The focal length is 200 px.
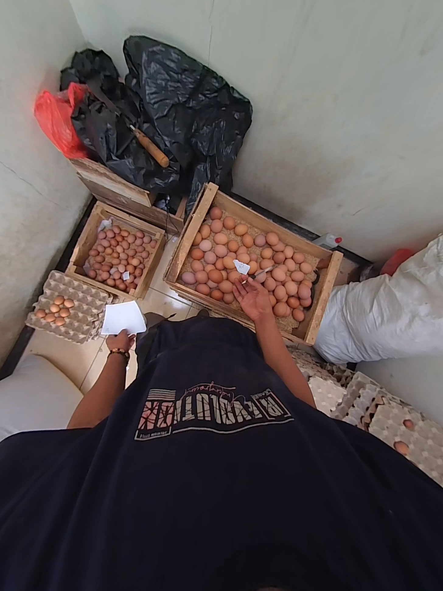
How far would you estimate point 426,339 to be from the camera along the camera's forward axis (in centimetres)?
77.9

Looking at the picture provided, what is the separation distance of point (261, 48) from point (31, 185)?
941mm

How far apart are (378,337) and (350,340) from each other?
0.704 ft

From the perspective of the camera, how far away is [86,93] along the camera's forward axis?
0.72 m

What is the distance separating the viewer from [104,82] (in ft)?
2.52

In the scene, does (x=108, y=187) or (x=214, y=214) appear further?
(x=108, y=187)

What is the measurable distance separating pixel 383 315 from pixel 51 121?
4.856 ft

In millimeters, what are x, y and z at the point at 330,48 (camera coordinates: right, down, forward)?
(288, -650, 535)

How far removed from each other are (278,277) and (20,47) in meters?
1.05

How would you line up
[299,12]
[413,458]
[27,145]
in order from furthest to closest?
[413,458] → [27,145] → [299,12]

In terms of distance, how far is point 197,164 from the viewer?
0.89 meters

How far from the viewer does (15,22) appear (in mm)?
566

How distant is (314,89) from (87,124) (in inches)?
30.41

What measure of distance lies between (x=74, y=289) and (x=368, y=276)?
5.803ft

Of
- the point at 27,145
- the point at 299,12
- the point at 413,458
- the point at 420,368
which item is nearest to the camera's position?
the point at 299,12

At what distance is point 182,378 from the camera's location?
0.30 metres

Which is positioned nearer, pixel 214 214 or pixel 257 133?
pixel 214 214

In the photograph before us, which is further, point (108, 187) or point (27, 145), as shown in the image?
point (108, 187)

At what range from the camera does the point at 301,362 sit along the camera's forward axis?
103.3 cm

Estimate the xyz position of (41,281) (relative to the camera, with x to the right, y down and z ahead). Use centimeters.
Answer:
(-96.4, -7.6, 108.5)

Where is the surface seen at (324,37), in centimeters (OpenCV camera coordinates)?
(26.6, -66.5, 52.4)

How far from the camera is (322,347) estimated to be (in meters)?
1.26

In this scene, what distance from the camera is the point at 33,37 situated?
2.023ft
